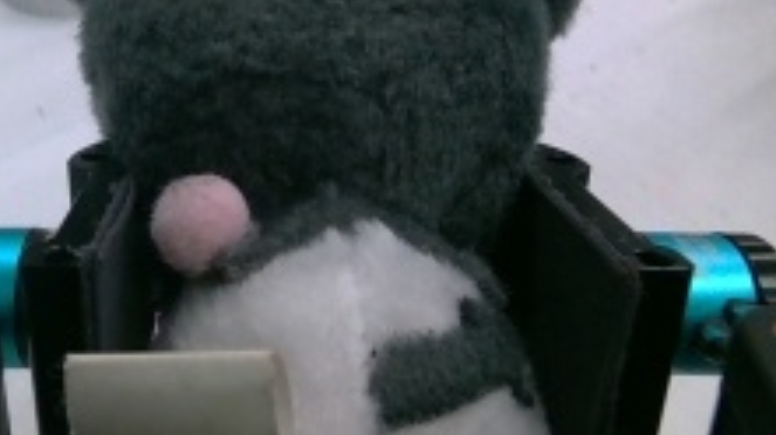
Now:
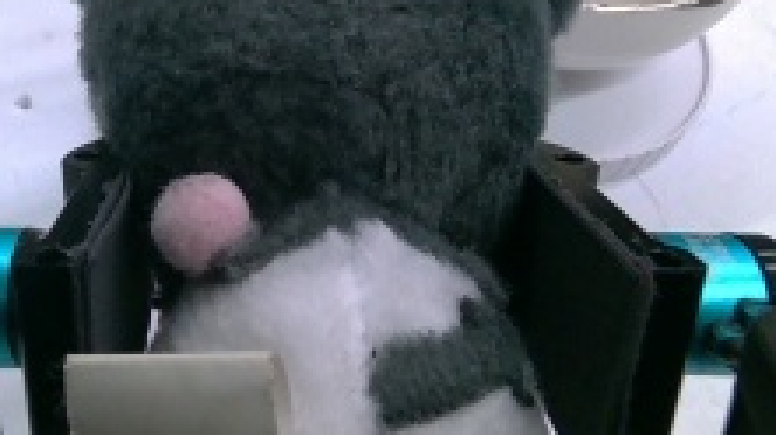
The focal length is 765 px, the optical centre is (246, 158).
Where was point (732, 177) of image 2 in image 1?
out of view
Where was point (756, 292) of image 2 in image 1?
on the gripper
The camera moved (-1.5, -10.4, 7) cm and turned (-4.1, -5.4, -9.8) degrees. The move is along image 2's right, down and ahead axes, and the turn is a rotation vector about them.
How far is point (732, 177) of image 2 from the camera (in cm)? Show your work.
Same point in image 1: out of view, so can't triangulate
Estimated depth ≈ 28.9 cm
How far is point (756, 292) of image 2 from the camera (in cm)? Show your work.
Same point in image 1: it moves with the camera, so can't triangulate
Estimated depth ≈ 7.6 cm
